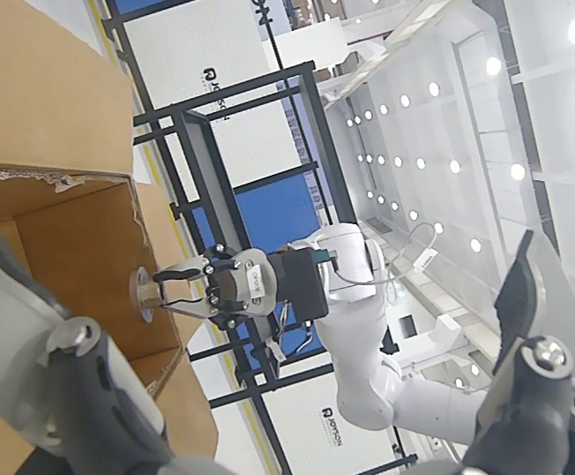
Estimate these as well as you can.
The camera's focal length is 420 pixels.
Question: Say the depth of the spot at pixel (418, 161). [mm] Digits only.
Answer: 6800

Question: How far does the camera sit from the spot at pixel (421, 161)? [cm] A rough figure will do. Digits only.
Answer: 677

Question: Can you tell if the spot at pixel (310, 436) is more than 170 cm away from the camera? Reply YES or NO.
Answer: YES

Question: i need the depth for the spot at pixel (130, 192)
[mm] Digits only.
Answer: 536

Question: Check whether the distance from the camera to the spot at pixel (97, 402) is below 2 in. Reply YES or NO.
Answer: NO

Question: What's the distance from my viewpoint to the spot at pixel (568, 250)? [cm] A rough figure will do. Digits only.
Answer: 509

